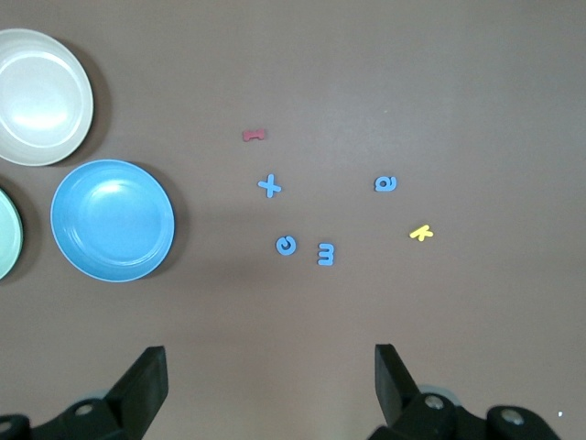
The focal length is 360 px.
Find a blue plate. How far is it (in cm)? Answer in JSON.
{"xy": [113, 222], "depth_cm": 57.9}
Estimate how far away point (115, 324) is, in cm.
61.2
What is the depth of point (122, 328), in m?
0.61
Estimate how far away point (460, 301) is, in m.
0.60
